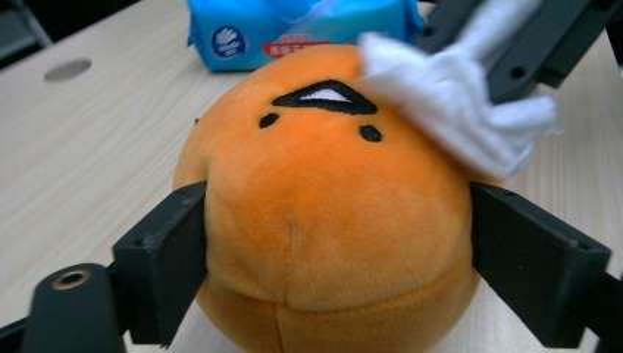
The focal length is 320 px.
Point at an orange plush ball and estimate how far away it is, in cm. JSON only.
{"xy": [343, 275], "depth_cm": 6.7}
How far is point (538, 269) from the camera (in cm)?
6.7
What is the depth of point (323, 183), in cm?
6.9
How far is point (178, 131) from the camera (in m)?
0.256
